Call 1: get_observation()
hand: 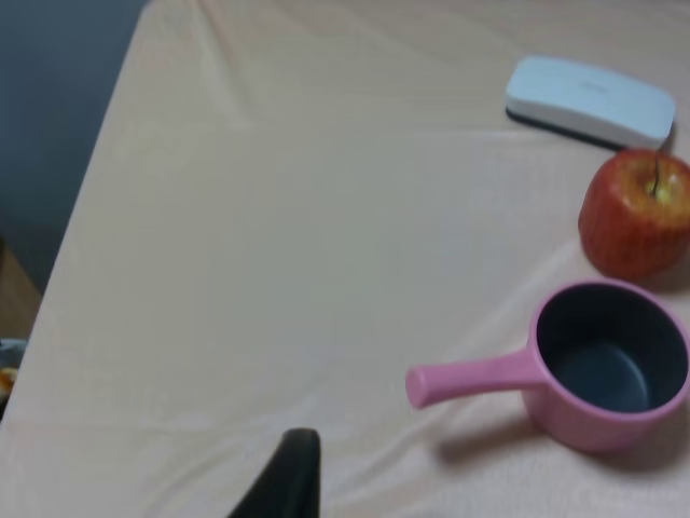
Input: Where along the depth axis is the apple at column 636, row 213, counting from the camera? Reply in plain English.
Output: About 15.6 inches.
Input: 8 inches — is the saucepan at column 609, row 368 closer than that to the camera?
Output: No.
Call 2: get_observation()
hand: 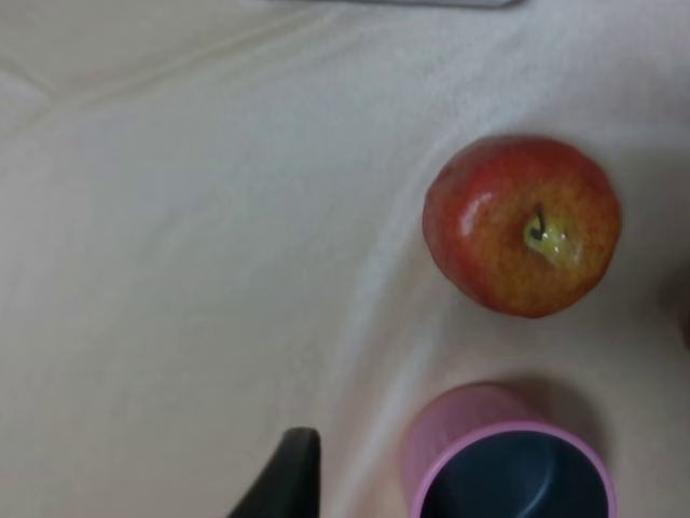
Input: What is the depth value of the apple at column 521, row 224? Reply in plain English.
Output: Somewhere near 9.7 inches.
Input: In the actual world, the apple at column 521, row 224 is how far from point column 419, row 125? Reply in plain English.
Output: 3.1 inches or so.
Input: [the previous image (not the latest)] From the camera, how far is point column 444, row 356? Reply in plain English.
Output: About 16.0 inches from the camera.
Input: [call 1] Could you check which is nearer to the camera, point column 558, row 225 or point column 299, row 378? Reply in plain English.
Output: It looks like point column 299, row 378 is nearer.
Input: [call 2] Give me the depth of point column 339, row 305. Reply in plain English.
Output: 12.2 inches, roughly.
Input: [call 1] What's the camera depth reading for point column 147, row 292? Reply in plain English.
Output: It's roughly 17.1 inches from the lens.
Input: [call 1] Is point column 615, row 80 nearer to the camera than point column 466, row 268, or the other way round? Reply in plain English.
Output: Point column 466, row 268, it seems.
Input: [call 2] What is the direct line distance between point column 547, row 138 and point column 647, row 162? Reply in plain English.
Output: Best guess: 2.0 inches.
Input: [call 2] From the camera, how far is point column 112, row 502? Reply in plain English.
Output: Around 12.4 inches.
